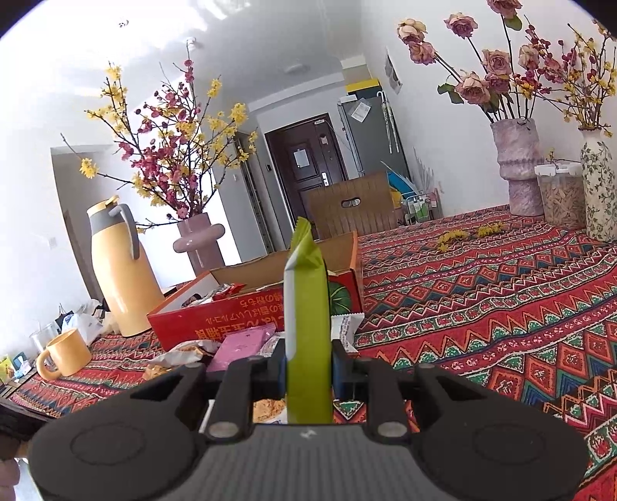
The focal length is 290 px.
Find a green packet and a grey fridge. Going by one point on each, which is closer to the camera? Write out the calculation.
Green packet: at (308, 308), depth ≈ 11.3 cm
Grey fridge: at (370, 134), depth ≈ 282.9 cm
Depths: 11.3 < 282.9
Answer: green packet
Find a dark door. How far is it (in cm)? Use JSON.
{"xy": [304, 162], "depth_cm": 471.1}
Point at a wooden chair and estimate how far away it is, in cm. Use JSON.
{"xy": [351, 208], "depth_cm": 131.0}
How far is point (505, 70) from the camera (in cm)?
36.4
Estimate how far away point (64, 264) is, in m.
2.07
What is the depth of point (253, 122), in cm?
417.0
